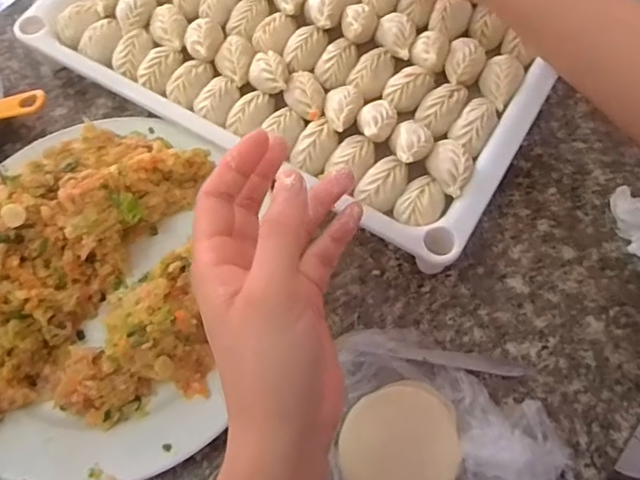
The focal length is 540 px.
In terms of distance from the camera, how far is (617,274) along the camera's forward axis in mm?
375

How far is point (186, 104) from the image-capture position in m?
0.398

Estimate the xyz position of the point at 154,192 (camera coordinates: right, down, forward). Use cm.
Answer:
(-11.5, -3.4, 37.7)

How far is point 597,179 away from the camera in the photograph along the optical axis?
400 mm

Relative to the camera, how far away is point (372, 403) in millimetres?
337

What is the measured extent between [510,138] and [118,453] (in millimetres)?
318

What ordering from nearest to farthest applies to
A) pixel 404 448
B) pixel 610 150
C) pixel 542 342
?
1. pixel 404 448
2. pixel 542 342
3. pixel 610 150

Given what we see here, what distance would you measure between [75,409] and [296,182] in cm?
21.7

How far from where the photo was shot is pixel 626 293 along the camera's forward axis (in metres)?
0.370

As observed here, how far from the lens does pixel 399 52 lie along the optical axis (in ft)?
1.314

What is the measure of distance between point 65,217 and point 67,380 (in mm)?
103

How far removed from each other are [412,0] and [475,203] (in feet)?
0.571

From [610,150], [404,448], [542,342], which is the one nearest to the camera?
[404,448]

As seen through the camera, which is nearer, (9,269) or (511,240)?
(9,269)

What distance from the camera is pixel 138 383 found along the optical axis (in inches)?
13.37

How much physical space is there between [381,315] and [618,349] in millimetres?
153

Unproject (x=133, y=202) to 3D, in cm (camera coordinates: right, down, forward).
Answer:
(-12.7, -2.5, 36.7)

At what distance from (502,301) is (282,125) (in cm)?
19.4

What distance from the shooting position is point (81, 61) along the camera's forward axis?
402 millimetres

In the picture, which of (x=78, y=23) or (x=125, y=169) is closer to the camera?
(x=125, y=169)

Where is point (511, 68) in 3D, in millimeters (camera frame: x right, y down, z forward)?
(135, -121, 382)

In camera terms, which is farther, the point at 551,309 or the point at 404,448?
the point at 551,309

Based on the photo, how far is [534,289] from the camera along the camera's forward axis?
0.372 metres
